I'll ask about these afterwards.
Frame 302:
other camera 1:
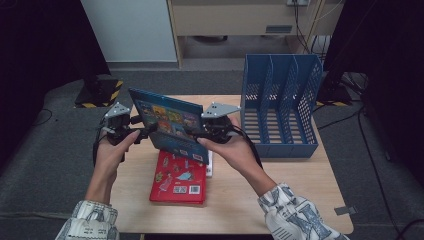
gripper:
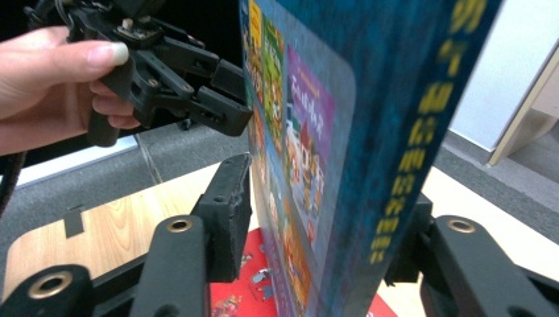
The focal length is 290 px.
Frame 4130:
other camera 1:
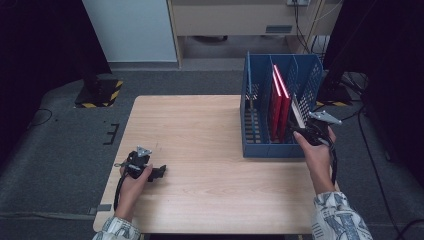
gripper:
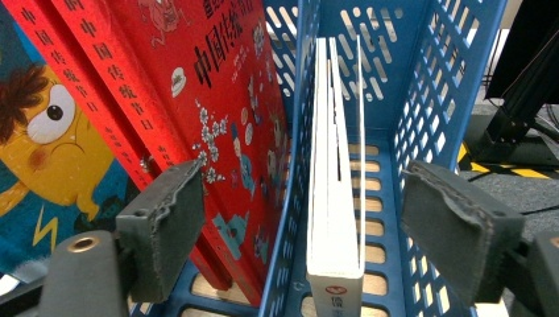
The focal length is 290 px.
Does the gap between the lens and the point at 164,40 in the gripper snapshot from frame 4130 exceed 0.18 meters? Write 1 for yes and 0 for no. 0
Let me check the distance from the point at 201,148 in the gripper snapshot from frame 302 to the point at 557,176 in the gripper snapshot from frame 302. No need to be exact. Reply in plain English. Around 1.7 meters, point to point.
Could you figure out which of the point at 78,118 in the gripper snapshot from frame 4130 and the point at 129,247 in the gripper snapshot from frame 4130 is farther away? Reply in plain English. The point at 78,118 in the gripper snapshot from frame 4130, it's more distant.
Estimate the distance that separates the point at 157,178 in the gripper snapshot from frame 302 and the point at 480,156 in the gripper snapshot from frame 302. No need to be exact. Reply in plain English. It comes to 1.6 meters.
